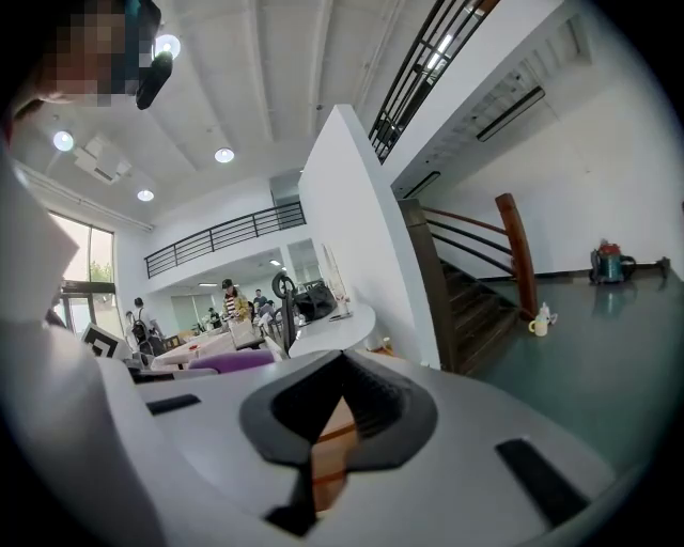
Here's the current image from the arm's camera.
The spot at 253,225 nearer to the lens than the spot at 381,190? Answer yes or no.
no
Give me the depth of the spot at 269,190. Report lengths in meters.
approx. 4.51 m
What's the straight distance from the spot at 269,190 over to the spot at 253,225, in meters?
approx. 1.29 m
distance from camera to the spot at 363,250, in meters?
approx. 1.06 m
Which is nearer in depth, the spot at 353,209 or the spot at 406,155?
the spot at 353,209
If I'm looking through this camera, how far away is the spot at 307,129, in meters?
approx. 4.33 m
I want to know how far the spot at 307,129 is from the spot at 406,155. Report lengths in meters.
approx. 4.49 m
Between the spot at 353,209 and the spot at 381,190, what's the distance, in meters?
approx. 0.32 m
